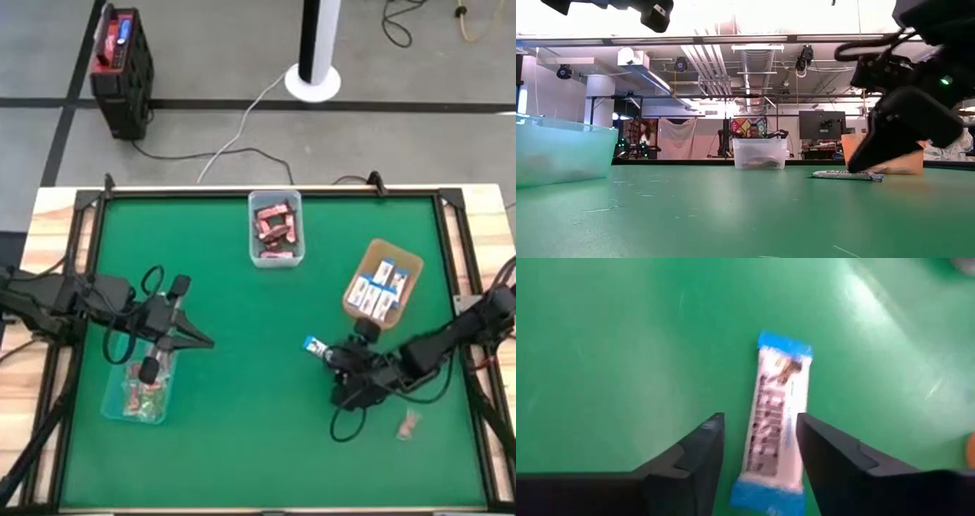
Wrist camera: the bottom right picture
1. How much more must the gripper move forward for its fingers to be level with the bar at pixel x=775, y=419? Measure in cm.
1.1
